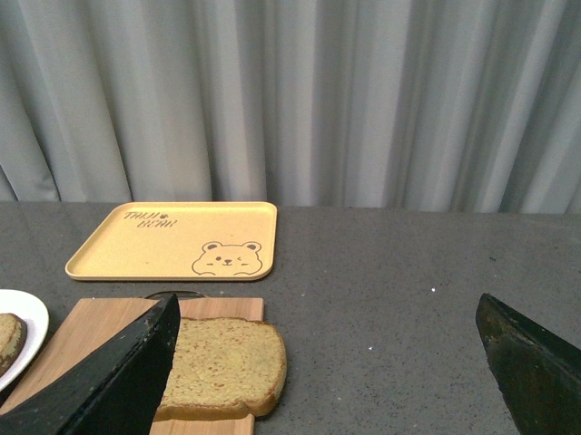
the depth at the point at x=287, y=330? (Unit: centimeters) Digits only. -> 44.2
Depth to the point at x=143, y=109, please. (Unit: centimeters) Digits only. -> 62.6
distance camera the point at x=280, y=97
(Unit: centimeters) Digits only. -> 65.7
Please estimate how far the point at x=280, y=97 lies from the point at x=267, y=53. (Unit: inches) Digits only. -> 3.1
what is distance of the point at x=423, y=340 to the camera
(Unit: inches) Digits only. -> 16.8
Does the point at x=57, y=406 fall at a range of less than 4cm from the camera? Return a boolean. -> False
